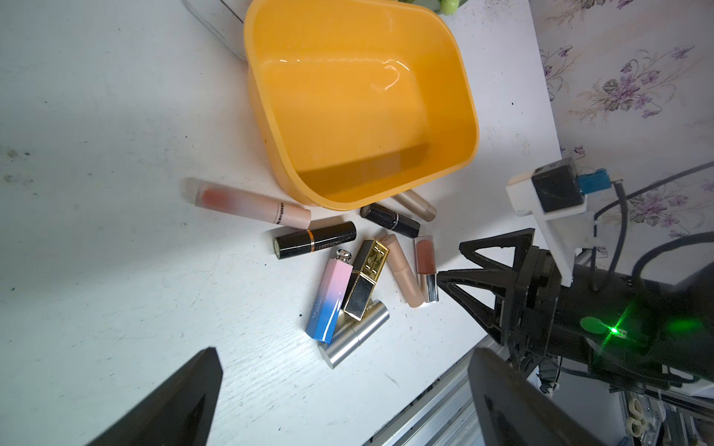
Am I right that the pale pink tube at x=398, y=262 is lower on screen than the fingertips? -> No.
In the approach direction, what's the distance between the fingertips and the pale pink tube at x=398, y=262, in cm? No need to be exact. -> 17 cm ahead.
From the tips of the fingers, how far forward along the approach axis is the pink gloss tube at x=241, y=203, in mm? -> Around 125 mm forward.
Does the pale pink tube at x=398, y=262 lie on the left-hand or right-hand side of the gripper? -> For the pale pink tube at x=398, y=262, it's right.
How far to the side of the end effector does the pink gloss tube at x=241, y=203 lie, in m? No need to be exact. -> Something like 0.09 m to the left.
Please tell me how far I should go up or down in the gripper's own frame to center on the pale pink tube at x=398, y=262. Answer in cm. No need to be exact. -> Shift 8 cm down.
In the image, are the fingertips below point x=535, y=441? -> No.
